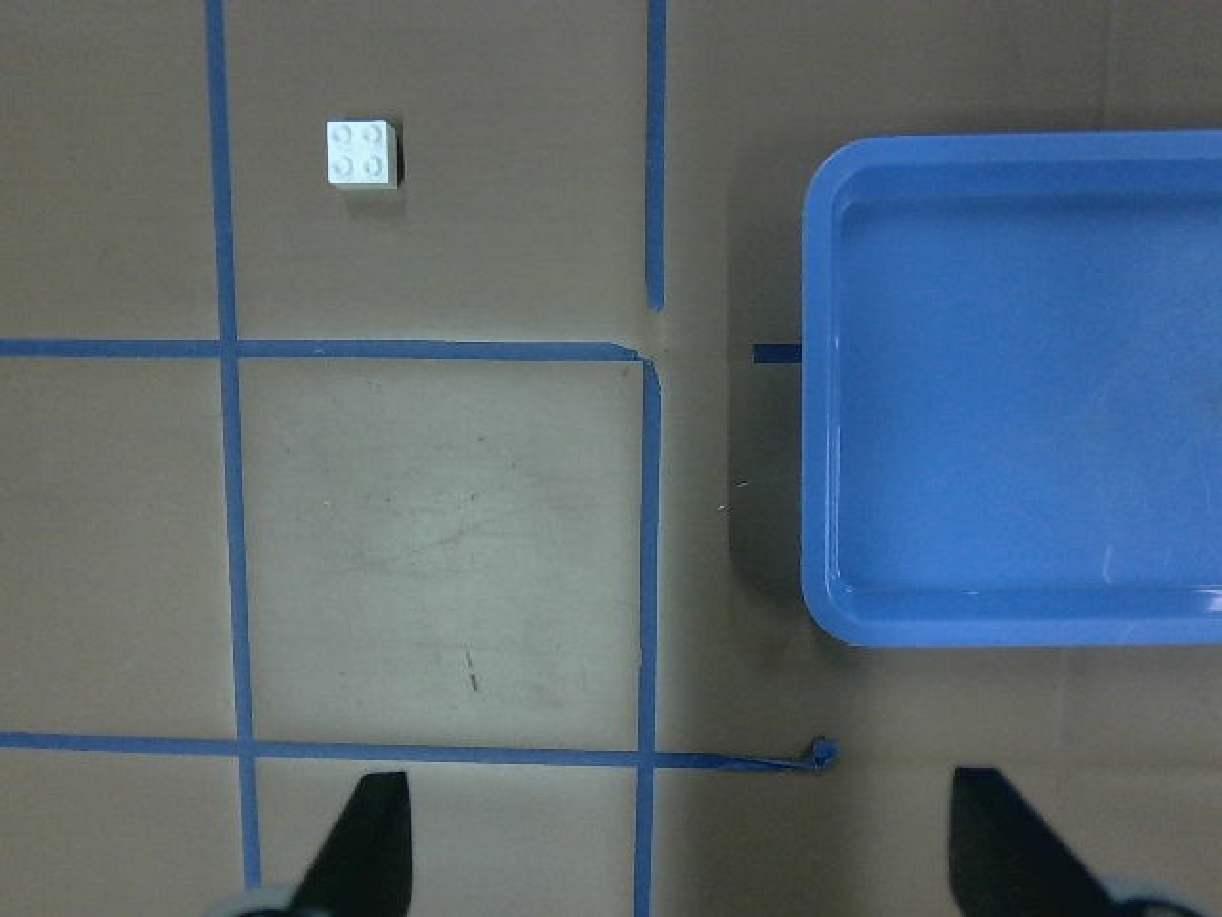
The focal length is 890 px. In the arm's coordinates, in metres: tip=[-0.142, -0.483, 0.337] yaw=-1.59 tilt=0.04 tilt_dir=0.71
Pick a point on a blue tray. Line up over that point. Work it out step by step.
Blue tray: pixel (1012, 310)
Where the gripper would land: (659, 512)
Gap right in the picture ≈ 0.195 m
Gap up in the picture ≈ 0.109 m
Picture right, in the arm's axes = (cos(yaw), sin(yaw)) = (cos(-1.59), sin(-1.59)) = (-0.019, -1.000)
Picture up, in the arm's axes = (-sin(yaw), cos(yaw)) = (1.000, -0.019)
Move = gap right × picture right + gap up × picture up = 0.195 × (-0.019, -1.000) + 0.109 × (1.000, -0.019) = (0.105, -0.197) m
New position = tip + move = (-0.142, -0.483) + (0.105, -0.197) = (-0.037, -0.680) m
Length of the move = √(0.105² + (-0.197)²) = 0.223 m
Already lined up (within 0.02 m)? 0.223 ≥ 0.02, so no
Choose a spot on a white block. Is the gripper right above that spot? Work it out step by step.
White block: pixel (363, 148)
Where the gripper would land: (659, 512)
Gap right in the picture ≈ -0.153 m
Gap up in the picture ≈ 0.201 m
Picture right, in the arm's axes = (cos(yaw), sin(yaw)) = (cos(-1.59), sin(-1.59)) = (-0.019, -1.000)
Picture up, in the arm's axes = (-sin(yaw), cos(yaw)) = (1.000, -0.019)
Move = gap right × picture right + gap up × picture up = -0.153 × (-0.019, -1.000) + 0.201 × (1.000, -0.019) = (0.204, 0.149) m
New position = tip + move = (-0.142, -0.483) + (0.204, 0.149) = (0.062, -0.334) m
Length of the move = √(0.204² + 0.149²) = 0.253 m
Lined up (within 0.02 m)? 0.253 ≥ 0.02, so no
